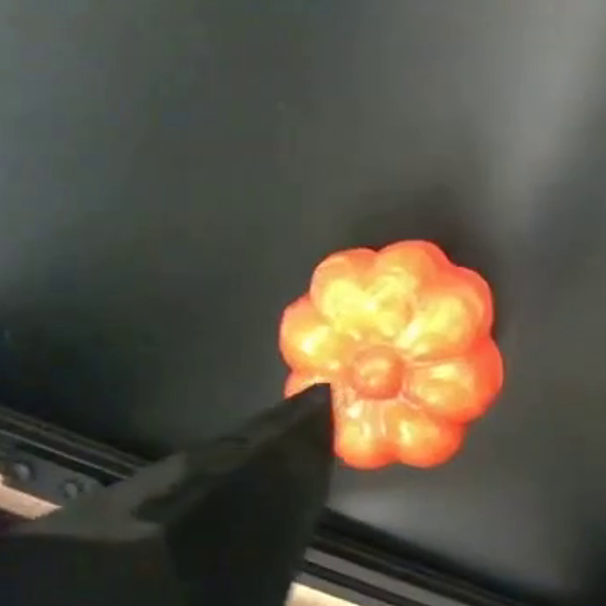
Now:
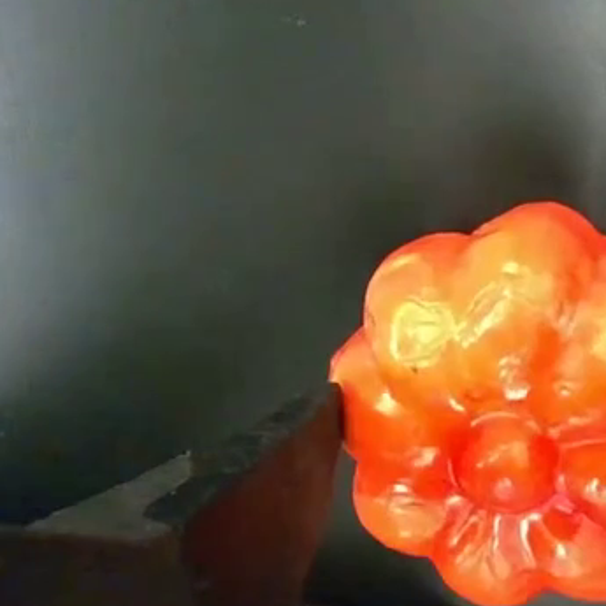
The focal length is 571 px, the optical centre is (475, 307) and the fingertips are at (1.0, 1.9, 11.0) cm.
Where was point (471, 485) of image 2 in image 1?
[357, 383]
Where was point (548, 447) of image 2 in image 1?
[402, 365]
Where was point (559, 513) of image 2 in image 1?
[403, 403]
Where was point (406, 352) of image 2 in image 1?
[332, 307]
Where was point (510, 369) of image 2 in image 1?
[388, 323]
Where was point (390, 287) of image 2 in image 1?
[328, 272]
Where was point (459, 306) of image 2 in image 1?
[364, 287]
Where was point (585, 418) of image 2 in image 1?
[424, 352]
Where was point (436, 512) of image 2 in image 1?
[336, 396]
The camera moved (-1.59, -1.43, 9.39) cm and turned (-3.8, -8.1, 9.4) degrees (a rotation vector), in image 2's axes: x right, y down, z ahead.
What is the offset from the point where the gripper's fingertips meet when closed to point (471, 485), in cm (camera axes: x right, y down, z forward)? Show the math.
Same point in image 1: (357, 383)
Lens distortion: small
Without the rotation = (357, 383) rotated by (3.8, 8.1, -9.4) degrees = (450, 355)
Shift in y = 355 - 485 = -130 px
Pixels from centre = 355 - 307 = 48 px
Depth = (focal length * move down - pixels from centre * move ahead) / shift = (571 * (-1.43) - 48 * 9.39) / (-130) = (-816.53 - 450.72) / (-130) = -1267.25 / (-130) = 9.7 cm
Right of the camera = (x - centre x) * depth / focal length = (471 - 475) * 9.7 / 571 = -0.1 cm
Down from the camera = (y - centre y) * depth / focal length = (485 - 307) * 9.7 / 571 = 3.0 cm
From the fingertips = (right, down, depth) - fingertips = (-0.1, 3.0, 9.7) - (1.0, 1.9, 11.0) = (-1.1, 1.1, -1.3) cm
Would closing now pinch that exact spot? yes
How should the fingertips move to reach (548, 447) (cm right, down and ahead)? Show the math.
Same point in image 1: (402, 365)
Lens distortion: small
Without the rotation = (402, 365) rotated by (3.8, 8.1, -9.4) degrees = (490, 331)
Shift in y = 331 - 447 = -116 px
Pixels from centre = 331 - 307 = 24 px
Depth = (focal length * move down - pixels from centre * move ahead) / shift = (571 * (-1.43) - 24 * 9.39) / (-116) = (-816.53 - 225.36) / (-116) = -1041.89 / (-116) = 9.0 cm
Right of the camera = (x - centre x) * depth / focal length = (548 - 475) * 9.0 / 571 = 1.2 cm
Down from the camera = (y - centre y) * depth / focal length = (447 - 307) * 9.0 / 571 = 2.2 cm
From the fingertips = (right, down, depth) - fingertips = (1.2, 2.2, 9.0) - (1.0, 1.9, 11.0) = (0.2, 0.3, -2.0) cm
Would closing now pinch that exact spot? yes
